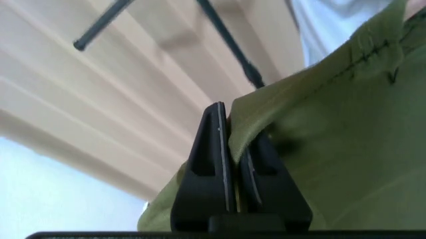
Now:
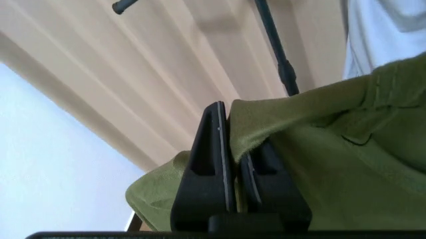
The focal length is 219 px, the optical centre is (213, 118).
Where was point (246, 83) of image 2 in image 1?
[218, 90]
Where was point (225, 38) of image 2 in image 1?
[189, 52]
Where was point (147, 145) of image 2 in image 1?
[136, 171]
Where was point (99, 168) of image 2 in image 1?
[91, 206]
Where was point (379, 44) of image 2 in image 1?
[325, 32]
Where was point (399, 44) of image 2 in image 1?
[342, 29]
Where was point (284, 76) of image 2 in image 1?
[251, 76]
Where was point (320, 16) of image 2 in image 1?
[270, 16]
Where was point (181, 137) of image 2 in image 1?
[168, 155]
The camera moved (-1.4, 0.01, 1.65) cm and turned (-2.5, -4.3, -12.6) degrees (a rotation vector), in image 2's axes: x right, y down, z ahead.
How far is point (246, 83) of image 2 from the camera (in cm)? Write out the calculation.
Match in image 1: (218, 90)
Lens distortion: small
With the camera's turn undone = (218, 90) rotated by (2.5, 4.3, 12.6) degrees = (242, 84)
Shift in x = 242 - 246 = -4 px, too small to triangulate
Depth by eye ≈ 89.2 cm
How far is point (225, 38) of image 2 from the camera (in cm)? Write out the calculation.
Match in image 1: (189, 52)
Lens distortion: small
With the camera's turn undone = (189, 52) rotated by (2.5, 4.3, 12.6) degrees = (221, 40)
Shift in x = 221 - 225 = -4 px, too small to triangulate
Depth by eye ≈ 76.3 cm
